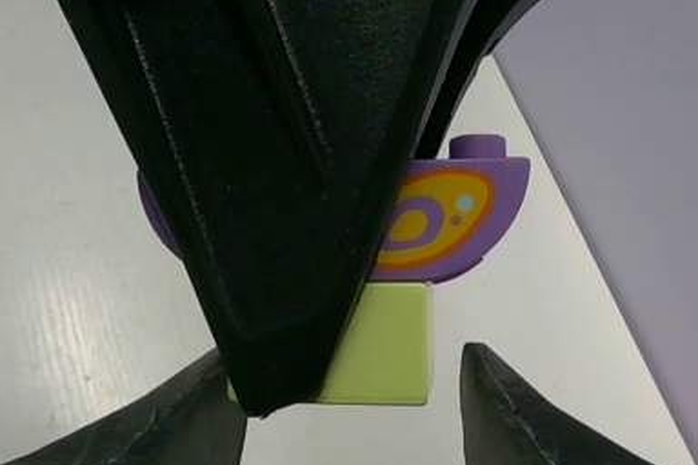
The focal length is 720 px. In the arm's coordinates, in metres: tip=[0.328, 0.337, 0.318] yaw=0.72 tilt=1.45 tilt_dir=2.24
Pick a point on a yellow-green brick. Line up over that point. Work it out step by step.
Yellow-green brick: pixel (386, 349)
Where the gripper would land: (352, 357)
Offset right in the picture ≈ -0.007 m (measured parallel to the ground, though from here the point appears right of the landing spot)
Offset up in the picture ≈ -0.016 m
Picture right, in the arm's axes = (cos(yaw), sin(yaw)) = (cos(0.72), sin(0.72)) = (0.752, 0.659)
Picture up, in the arm's axes = (-sin(yaw), cos(yaw)) = (-0.659, 0.752)
Move = offset right · picture right + offset up · picture up = -0.007 · (0.752, 0.659) + (-0.016) · (-0.659, 0.752) = (0.005, -0.017) m
Target = tip + move = (0.328, 0.337) + (0.005, -0.017) = (0.333, 0.320) m
Length of the move = √(0.005² + (-0.017)²) = 0.018 m
Already lined up (within 0.02 m)? 0.018 < 0.02, so yes
